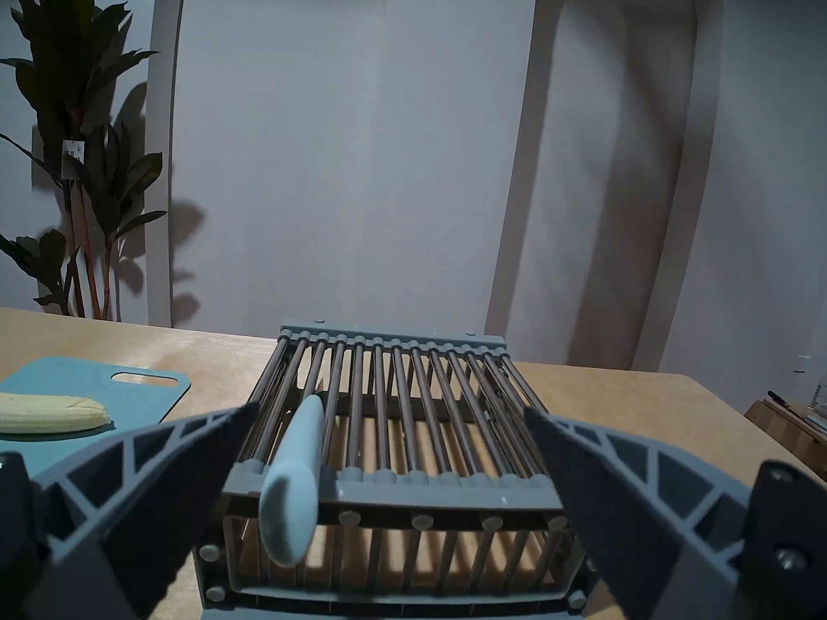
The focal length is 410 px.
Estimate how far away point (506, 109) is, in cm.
134.9
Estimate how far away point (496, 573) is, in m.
0.238
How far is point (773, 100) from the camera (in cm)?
133.0
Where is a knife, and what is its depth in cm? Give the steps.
Location: (292, 488)
Opposite edges: (264, 477), (319, 482)
Size in the image = sqrt((319 - 264)^2 + (482 - 477)^2) = 55 px
Actual size ≈ 1.8 cm
Distance from the camera = focal length * actual size / size in the image = 410 * 1.8 / 55 = 13.4 cm
